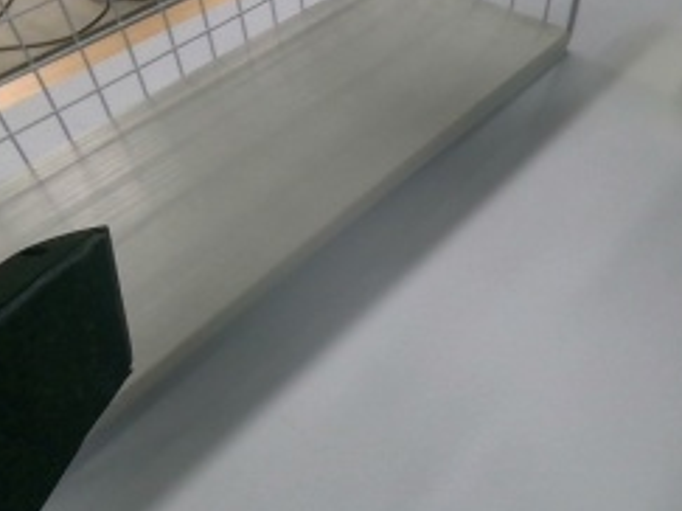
less depth (point (138, 324) vs point (624, 498))	Point (624, 498).
viewer distance to point (399, 21)	396 millimeters.
nearer of point (658, 487) and point (537, 195)	Point (658, 487).
